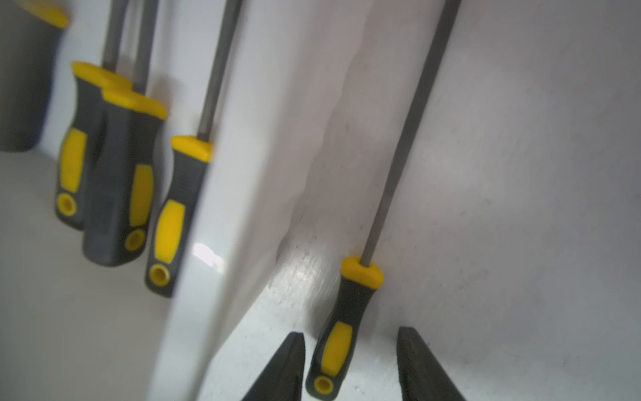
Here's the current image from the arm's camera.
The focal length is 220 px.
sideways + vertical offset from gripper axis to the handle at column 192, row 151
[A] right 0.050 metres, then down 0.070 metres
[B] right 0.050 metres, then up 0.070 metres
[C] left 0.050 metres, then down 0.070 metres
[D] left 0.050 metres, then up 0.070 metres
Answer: D
